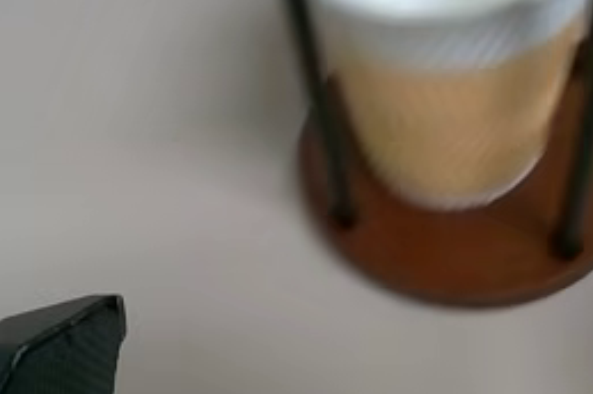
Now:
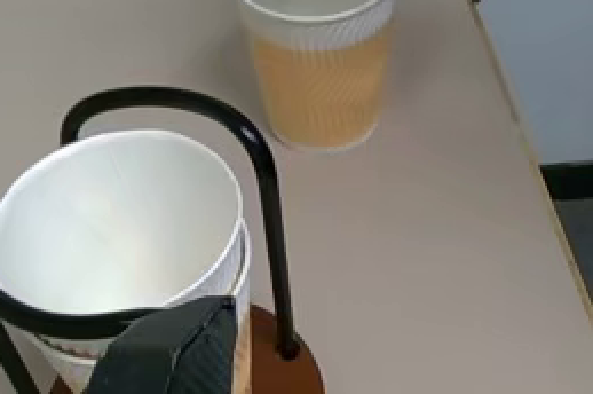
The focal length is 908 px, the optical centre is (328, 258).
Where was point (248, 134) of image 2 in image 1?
out of view
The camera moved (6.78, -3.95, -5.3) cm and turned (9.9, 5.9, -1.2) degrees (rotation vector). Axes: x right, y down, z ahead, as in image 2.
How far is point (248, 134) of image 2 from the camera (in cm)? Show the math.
Match in image 1: out of view, so can't triangulate
Depth ≈ 26.3 cm
